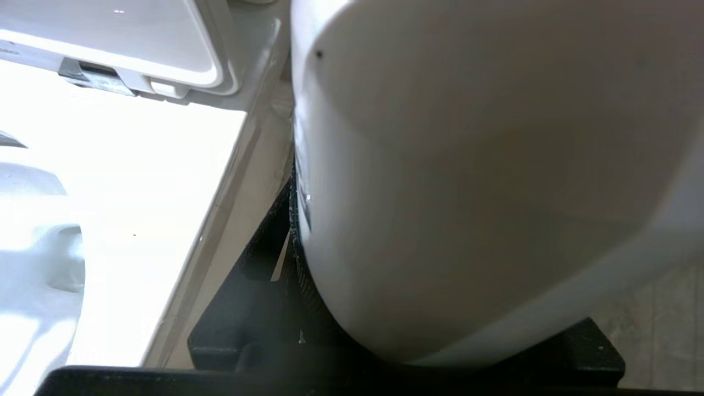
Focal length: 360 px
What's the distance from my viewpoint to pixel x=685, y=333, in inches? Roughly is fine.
Seen from the camera, pixel x=685, y=333 lies at a depth of 26 inches.
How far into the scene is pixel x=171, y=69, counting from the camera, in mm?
Looking through the camera, pixel x=171, y=69 is about 252 millimetres away.
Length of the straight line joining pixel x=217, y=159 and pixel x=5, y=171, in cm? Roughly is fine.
Measured point to point, pixel x=217, y=159 and pixel x=5, y=171 are 26 centimetres apart.
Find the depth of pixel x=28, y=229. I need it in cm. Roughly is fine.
The distance from the camera to pixel x=28, y=229 is 40 centimetres.
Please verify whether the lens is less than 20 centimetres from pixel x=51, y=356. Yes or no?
No.
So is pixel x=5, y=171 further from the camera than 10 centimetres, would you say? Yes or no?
Yes.
